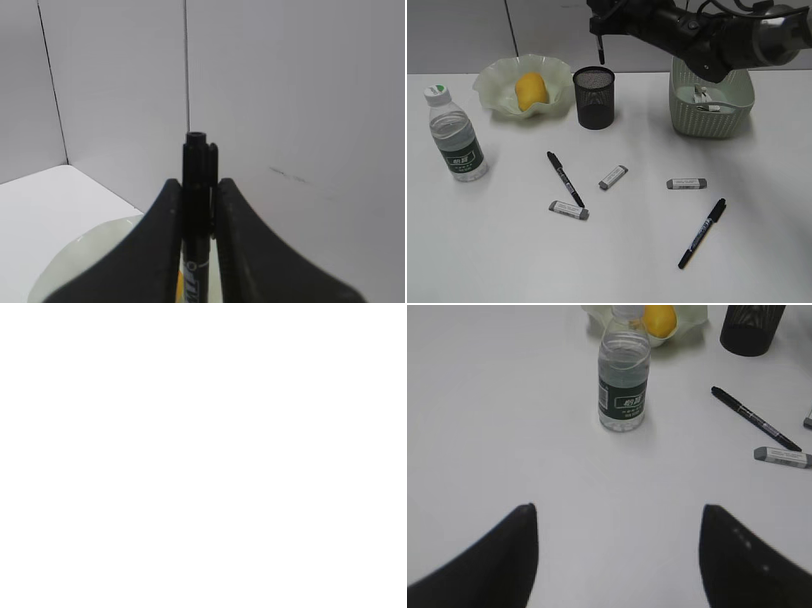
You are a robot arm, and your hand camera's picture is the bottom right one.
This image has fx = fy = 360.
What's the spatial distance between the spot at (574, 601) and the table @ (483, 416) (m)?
My estimate is 0.262 m.
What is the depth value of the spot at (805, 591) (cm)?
Estimated at 7.2 cm.
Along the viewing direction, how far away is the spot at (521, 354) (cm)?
55.2 cm or so.
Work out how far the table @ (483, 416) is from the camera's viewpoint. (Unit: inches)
That's 18.6 in.
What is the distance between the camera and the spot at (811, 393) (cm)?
50.8 cm or so.
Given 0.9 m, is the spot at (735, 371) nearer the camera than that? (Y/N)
Y
